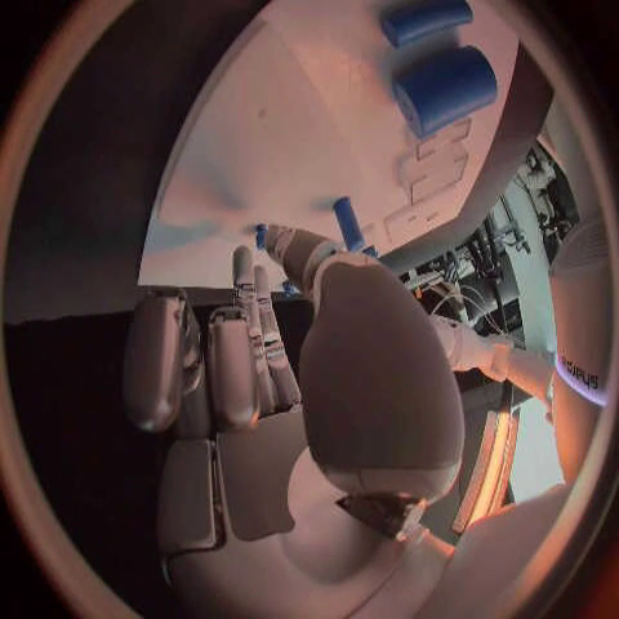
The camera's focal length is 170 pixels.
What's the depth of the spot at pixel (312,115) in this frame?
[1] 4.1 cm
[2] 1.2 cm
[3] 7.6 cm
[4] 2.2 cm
3
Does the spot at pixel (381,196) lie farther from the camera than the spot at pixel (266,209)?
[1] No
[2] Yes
2
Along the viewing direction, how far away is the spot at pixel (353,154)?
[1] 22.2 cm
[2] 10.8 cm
2
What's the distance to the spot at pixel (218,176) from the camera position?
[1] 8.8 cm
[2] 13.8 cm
1
